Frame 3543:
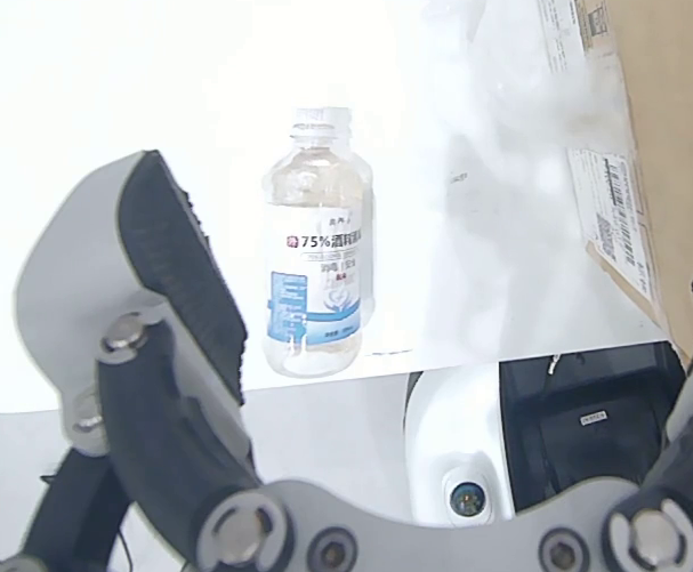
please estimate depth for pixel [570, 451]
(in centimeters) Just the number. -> 83.1
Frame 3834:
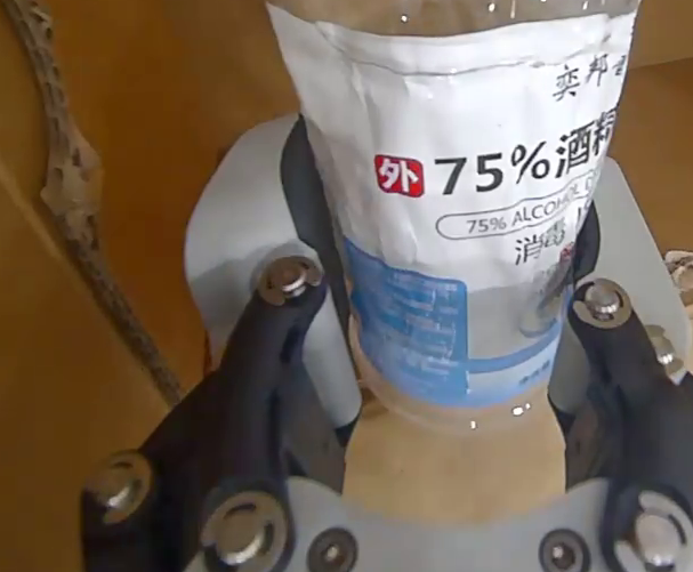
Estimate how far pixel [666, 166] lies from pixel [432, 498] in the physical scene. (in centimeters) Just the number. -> 16.2
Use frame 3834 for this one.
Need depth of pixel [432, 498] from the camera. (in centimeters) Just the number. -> 17.5
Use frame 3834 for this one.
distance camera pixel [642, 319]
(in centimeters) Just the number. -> 8.7
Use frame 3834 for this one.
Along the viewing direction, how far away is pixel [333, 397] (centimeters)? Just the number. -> 10.2
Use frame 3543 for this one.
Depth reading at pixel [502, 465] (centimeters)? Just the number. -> 76.1
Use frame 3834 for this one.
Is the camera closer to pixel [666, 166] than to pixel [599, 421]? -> No.
